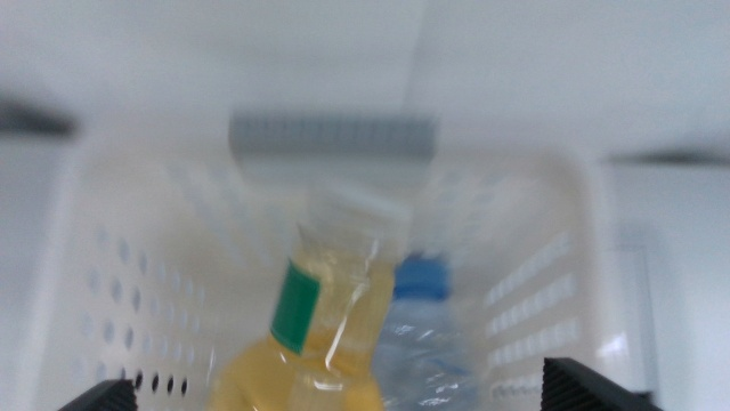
**Question:** how far away is the spot at pixel <687, 217> from the camera in this shot
Report lengths in cm.
**Answer:** 29.3 centimetres.

**Question:** How far is the spot at pixel <707, 270> from where the picture was taken in cm?
**Answer:** 28.5 centimetres.

**Question:** camera to the spot at pixel <635, 239> distance pls
Report lengths in cm.
**Answer:** 29.0 centimetres.

**Question:** From the camera's point of view, is the spot at pixel <623, 166> more than 50 centimetres away?
**Answer:** No.

**Question:** what is distance of the spot at pixel <175, 356> to the camera
Report lengths in cm.
**Answer:** 26.7 centimetres.

**Question:** 40 centimetres — is the spot at pixel <635, 361> closer than that to the camera?
**Answer:** Yes.

**Question:** i need the depth for the spot at pixel <646, 198>
Report lengths in cm.
**Answer:** 29.5 centimetres.

